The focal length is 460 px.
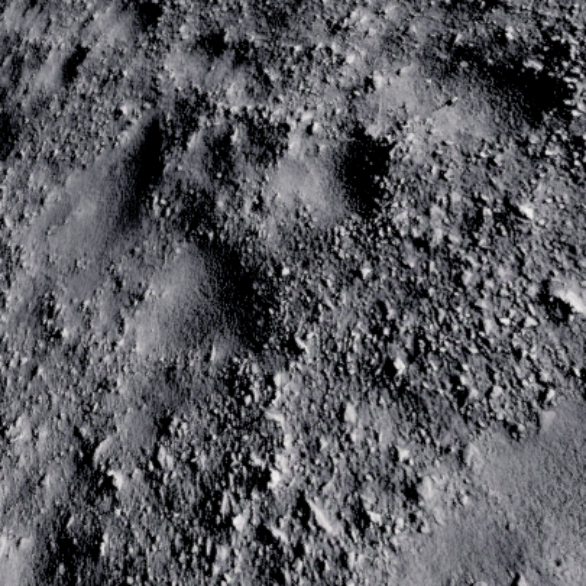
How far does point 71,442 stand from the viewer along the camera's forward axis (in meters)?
2.95

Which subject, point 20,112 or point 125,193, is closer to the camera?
point 125,193

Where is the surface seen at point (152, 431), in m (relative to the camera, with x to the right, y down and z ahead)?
(-0.90, 0.89, 2.79)

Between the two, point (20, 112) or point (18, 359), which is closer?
point (18, 359)

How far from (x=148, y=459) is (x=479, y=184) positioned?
257 centimetres

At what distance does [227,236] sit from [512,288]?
1825 mm

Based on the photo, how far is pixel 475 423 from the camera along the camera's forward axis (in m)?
2.28

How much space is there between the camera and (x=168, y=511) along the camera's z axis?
252 cm

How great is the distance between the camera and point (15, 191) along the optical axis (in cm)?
460

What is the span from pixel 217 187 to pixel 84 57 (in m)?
3.16

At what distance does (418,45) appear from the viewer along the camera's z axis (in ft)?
11.7

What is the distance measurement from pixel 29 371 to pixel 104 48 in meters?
3.83

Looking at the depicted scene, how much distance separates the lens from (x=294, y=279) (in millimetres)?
2981

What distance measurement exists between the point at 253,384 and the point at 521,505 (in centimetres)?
144

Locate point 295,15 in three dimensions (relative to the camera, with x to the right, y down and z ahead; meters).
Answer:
(-0.01, -2.39, 4.24)

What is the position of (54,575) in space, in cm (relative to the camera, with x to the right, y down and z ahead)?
(-145, 172, 255)

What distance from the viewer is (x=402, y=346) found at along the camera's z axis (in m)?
2.56

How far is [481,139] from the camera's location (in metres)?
3.02

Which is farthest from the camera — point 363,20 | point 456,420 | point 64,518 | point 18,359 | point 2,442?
point 363,20

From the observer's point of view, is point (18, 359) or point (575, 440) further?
point (18, 359)

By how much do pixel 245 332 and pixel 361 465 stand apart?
42.2 inches

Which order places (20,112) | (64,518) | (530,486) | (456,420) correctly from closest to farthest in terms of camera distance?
(530,486) → (456,420) → (64,518) → (20,112)

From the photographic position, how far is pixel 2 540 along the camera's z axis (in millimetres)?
2766
